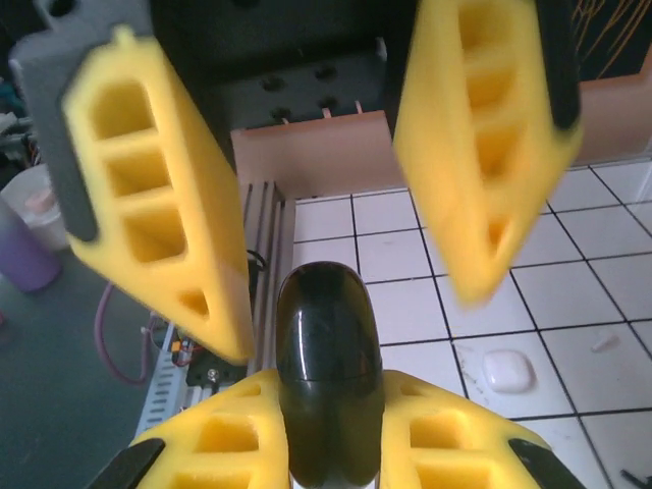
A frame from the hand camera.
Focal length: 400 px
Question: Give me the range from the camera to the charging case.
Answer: Somewhere near 427 millimeters.

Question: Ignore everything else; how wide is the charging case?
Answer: Somewhere near 53 millimeters.

